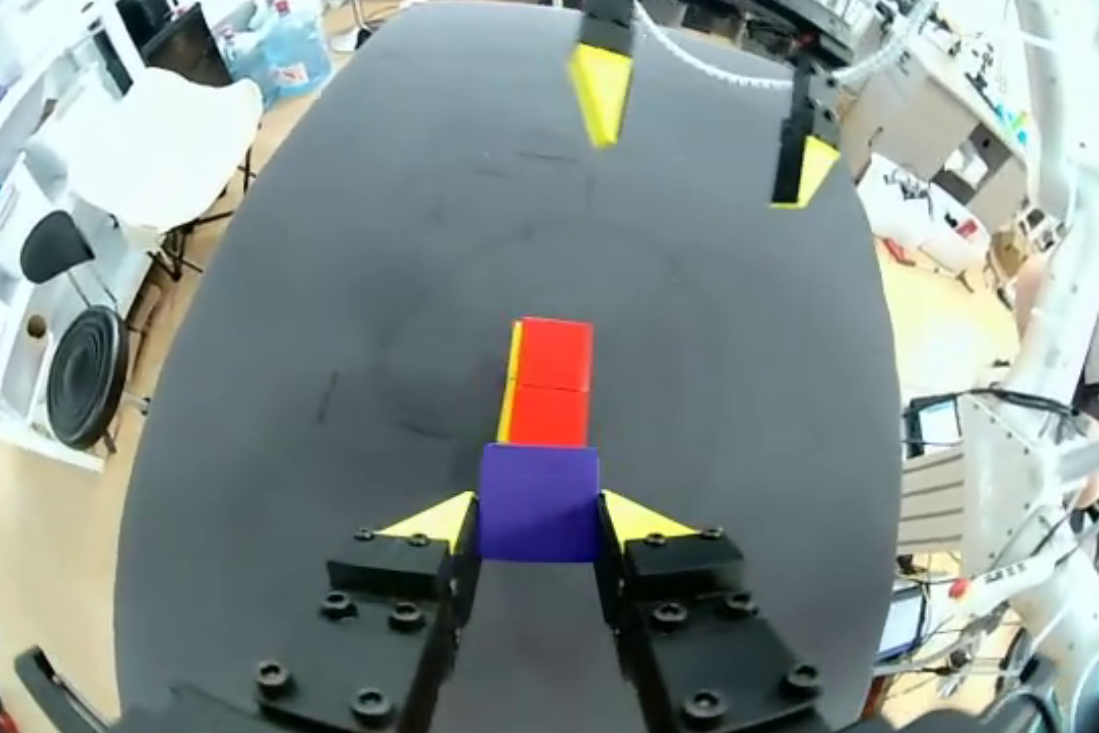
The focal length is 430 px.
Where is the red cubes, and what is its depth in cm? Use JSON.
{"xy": [551, 384], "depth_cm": 17.7}
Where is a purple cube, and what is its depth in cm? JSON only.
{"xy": [539, 496], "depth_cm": 10.5}
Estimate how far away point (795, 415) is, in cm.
29.5
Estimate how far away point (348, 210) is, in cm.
35.0
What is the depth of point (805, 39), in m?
0.14
